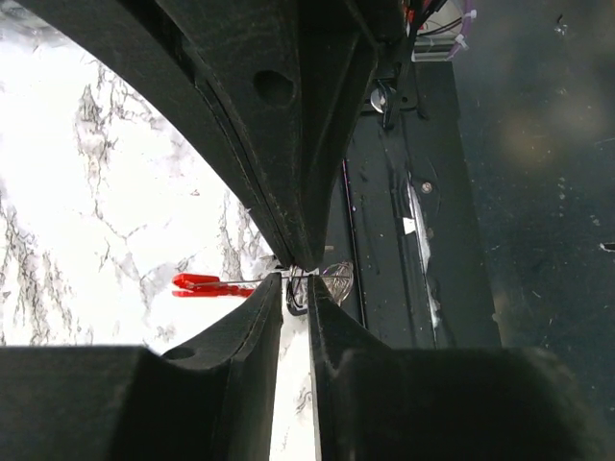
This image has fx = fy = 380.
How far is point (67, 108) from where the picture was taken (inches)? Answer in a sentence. The z-distance from the camera to point (67, 108) is 14.1 inches.
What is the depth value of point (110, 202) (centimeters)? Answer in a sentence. The depth of point (110, 202) is 34.5 centimeters.
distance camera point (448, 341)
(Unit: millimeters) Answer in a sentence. The camera sees point (448, 341) at a depth of 344 millimeters.
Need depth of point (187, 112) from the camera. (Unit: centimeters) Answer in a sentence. The camera sees point (187, 112) at a depth of 8.7 centimeters.
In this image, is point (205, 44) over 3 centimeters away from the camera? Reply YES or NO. YES
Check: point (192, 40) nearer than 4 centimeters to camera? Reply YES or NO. NO
